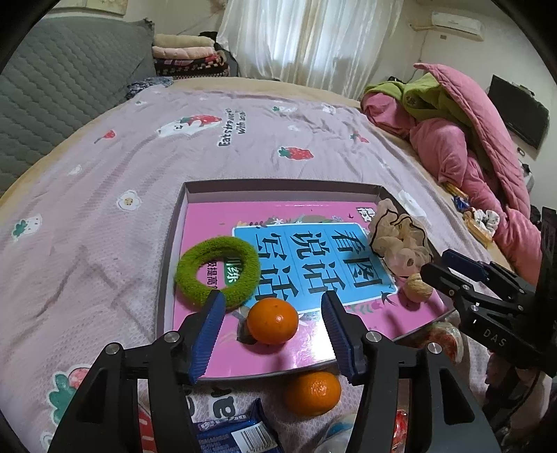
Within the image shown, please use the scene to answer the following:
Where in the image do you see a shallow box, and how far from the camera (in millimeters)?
(173, 244), 194 millimeters

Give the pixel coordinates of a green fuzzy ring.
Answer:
(218,270)

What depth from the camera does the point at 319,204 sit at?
298 millimetres

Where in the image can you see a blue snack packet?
(233, 432)

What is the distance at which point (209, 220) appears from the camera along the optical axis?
24.7cm

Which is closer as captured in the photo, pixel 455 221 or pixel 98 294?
pixel 98 294

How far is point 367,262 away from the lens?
0.758ft

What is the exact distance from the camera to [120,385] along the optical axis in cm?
4.5

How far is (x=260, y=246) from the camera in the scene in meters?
0.230

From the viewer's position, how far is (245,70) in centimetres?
191.7

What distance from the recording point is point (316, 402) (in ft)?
0.353

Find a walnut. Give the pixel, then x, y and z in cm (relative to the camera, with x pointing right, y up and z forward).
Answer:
[416,286], at (14.4, -4.8, 18.2)

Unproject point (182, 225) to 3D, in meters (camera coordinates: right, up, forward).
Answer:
(-0.105, 0.016, 0.229)

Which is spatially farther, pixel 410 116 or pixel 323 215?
pixel 410 116

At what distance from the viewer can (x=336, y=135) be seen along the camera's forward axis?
1.742 feet

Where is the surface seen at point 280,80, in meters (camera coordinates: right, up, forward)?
(0.067, 1.938, 2.109)

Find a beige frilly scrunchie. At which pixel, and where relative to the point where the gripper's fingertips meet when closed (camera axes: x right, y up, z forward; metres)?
(397, 240), offset (0.129, 0.033, 0.071)

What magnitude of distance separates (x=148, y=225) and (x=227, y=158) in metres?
0.196

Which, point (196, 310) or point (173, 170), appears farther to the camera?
point (173, 170)

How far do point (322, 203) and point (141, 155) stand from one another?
0.326 meters

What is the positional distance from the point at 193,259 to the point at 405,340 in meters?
0.207

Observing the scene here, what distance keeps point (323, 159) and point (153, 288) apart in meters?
0.389
